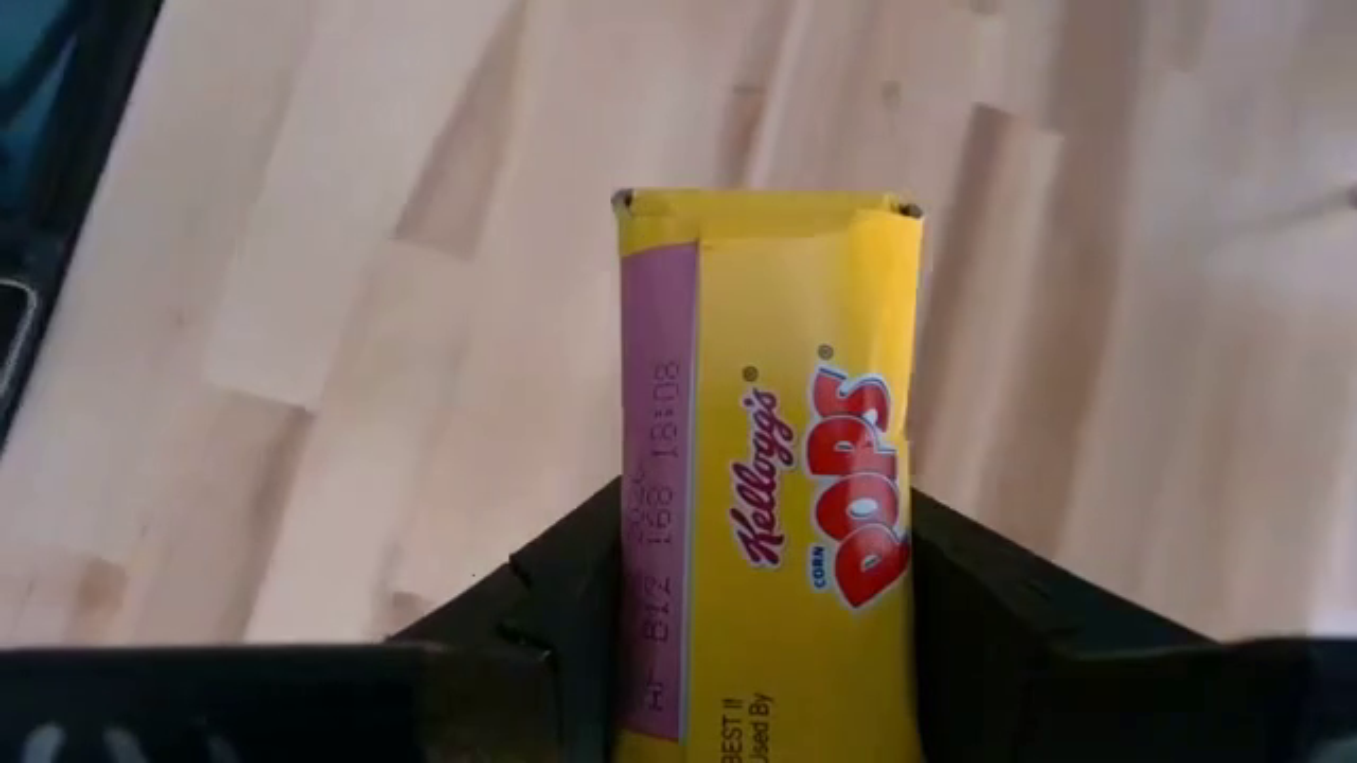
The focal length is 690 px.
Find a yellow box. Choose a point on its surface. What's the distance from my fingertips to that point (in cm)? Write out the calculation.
Where the fingertips would meet: pixel (759, 498), depth ≈ 10.9 cm
Yellow box: pixel (770, 276), depth ≈ 7.6 cm
Forward = object depth − fingertip depth = 7.6 − 10.9 = -3.3 cm
Right of the fingertips ≈ -0.2 cm
Down from the fingertips ≈ -3.0 cm
Total distance = √(forward² + right² + down²) = √((-3.3)² + (-0.2)² + (-3.0)²) = 4.5 cm
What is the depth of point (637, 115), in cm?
27.8
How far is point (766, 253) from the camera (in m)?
0.08
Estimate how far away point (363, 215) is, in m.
0.26
